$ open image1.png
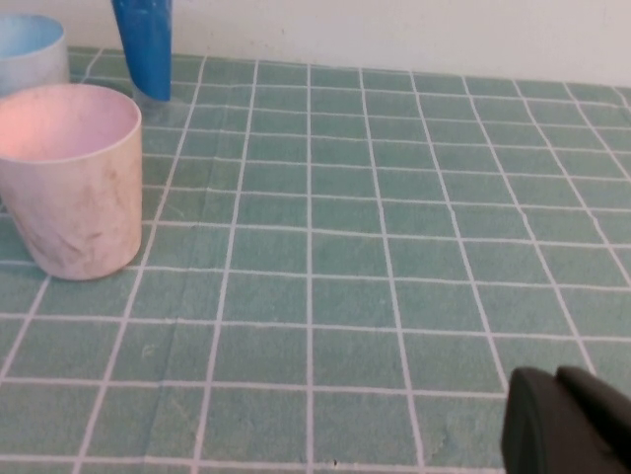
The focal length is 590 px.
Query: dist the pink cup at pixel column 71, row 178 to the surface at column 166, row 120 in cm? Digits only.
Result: 17.9
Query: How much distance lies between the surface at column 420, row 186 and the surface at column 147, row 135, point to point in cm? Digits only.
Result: 19.7
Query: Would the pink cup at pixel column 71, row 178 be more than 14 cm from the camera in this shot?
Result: Yes.
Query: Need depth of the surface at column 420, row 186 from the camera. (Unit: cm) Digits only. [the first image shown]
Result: 40.7
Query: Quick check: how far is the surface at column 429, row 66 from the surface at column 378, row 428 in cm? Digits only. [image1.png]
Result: 38.3
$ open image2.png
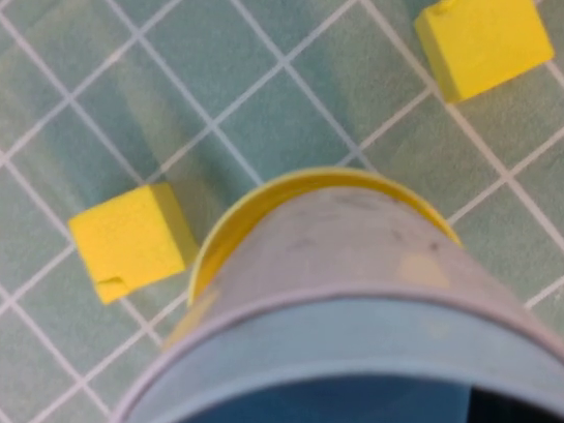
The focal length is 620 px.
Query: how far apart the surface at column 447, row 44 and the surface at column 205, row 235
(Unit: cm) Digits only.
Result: 12.2
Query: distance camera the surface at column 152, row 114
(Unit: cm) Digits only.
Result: 26.1
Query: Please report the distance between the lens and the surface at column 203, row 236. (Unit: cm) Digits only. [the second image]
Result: 26.5
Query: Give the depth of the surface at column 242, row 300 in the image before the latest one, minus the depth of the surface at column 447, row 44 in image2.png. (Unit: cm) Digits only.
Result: 9.5
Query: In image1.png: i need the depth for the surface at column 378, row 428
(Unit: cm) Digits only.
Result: 26.4
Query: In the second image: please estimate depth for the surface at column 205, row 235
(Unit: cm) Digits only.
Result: 26.5
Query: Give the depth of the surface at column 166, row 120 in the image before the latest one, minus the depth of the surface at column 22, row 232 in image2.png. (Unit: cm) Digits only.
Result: 16.9
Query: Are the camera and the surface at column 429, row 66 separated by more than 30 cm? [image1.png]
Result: Yes.
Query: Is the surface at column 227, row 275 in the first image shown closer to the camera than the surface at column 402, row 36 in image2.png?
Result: No.
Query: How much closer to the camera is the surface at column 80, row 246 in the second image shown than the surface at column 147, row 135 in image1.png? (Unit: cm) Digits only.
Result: 18.5
